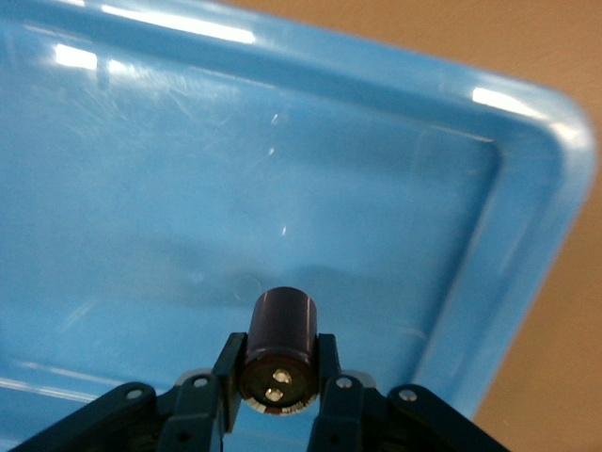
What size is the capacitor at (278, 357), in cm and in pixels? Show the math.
Real size ≈ 5.3 cm
Edges: (278, 287), (278, 414)
Size in pixels = 414 - 287 = 127 px
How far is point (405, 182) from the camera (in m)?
0.185
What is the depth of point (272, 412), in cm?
13.7
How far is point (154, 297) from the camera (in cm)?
20.7
